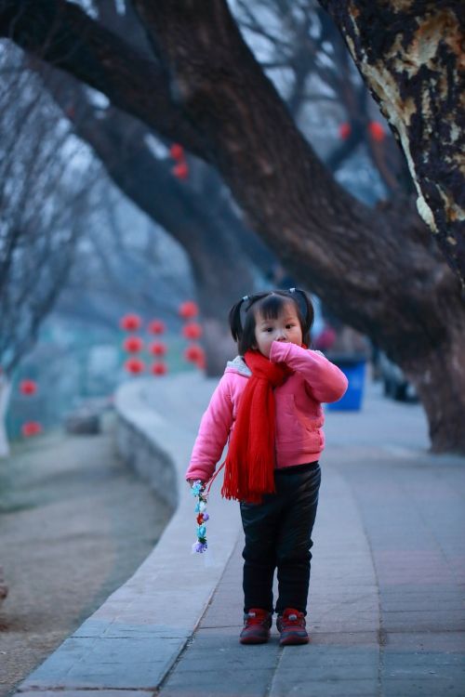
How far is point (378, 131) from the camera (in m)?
18.656
